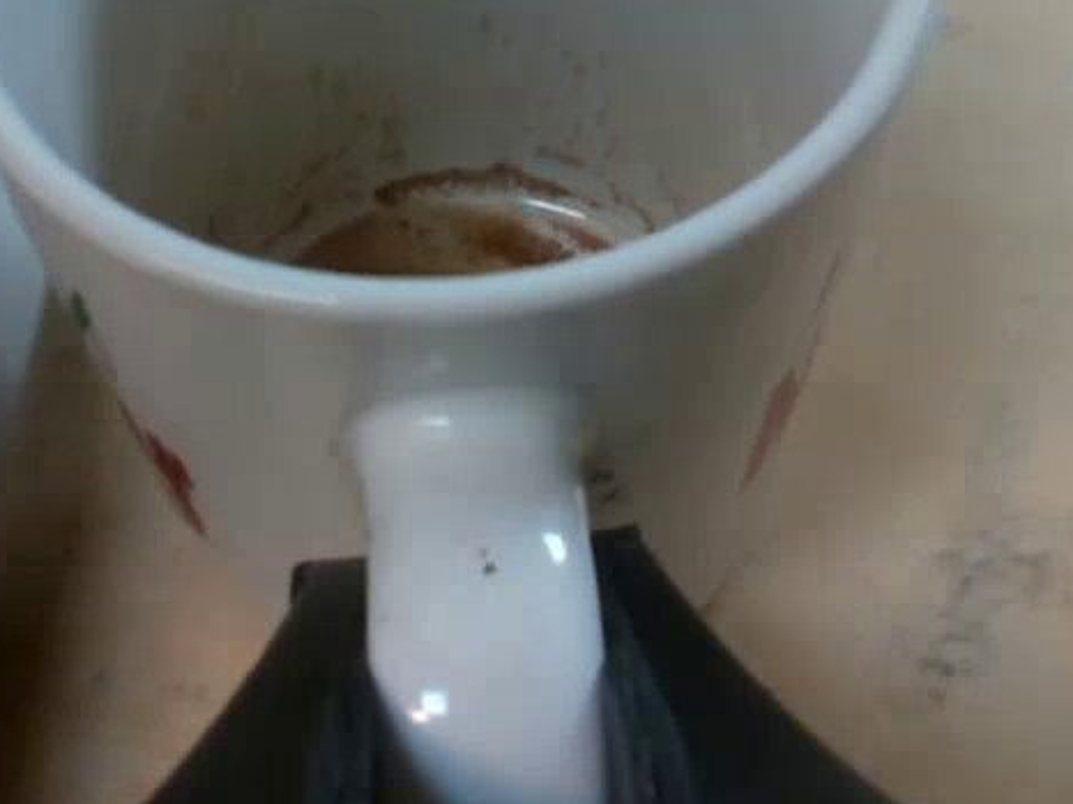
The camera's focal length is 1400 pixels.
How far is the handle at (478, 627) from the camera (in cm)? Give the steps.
Real size ~ 1.5 cm
Opposite edges: (370, 636), (597, 618)
Size in pixels = sqrt((597 - 370)**2 + (636 - 618)**2) = 228 px
Distance from the camera = focal length * real size / size in pixels = 1400 * 1.5 / 228 = 9.2 cm
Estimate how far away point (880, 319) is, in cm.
20.3
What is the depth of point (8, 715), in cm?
19.2
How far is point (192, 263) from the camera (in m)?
0.10
